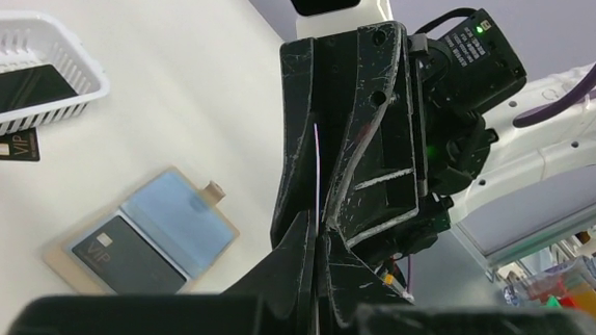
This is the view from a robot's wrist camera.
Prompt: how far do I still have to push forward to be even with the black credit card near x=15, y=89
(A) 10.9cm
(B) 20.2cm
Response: (B)

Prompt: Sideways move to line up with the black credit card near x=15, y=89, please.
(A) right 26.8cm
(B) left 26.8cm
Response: (B)

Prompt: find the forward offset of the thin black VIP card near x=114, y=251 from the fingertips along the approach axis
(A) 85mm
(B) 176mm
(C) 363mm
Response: (A)

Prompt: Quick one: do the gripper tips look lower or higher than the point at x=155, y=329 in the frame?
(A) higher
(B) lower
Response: (A)

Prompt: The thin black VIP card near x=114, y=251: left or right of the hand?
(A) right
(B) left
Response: (B)

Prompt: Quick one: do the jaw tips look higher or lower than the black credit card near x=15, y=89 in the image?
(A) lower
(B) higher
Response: (A)

